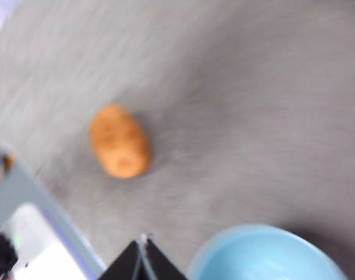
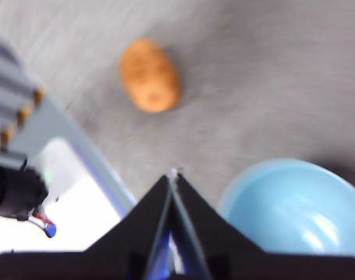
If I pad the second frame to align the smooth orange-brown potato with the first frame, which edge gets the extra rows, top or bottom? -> top
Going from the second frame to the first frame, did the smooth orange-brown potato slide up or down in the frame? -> down
